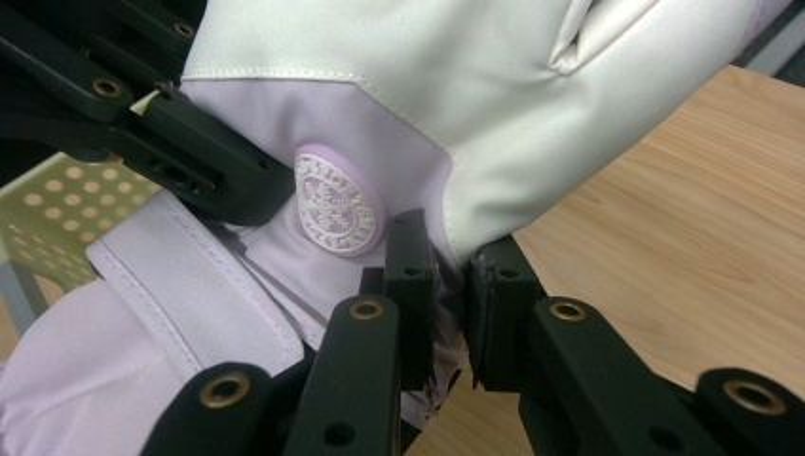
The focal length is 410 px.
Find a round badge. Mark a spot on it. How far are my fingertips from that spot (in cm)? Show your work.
Where the fingertips would meet: pixel (434, 251), depth ≈ 11.2 cm
Round badge: pixel (336, 200), depth ≈ 9.2 cm
Ahead = object depth - fingertip depth = 9.2 - 11.2 = -2.0 cm
Right of the fingertips ≈ -2.3 cm
Down from the fingertips ≈ -1.3 cm
Straight-line distance = sqrt(ahead^2 + right^2 + down^2) = sqrt((-2.0)^2 + (-2.3)^2 + (-1.3)^2) = 3.3 cm
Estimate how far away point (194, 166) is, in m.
0.085
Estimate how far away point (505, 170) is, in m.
0.082
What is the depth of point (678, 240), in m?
0.269
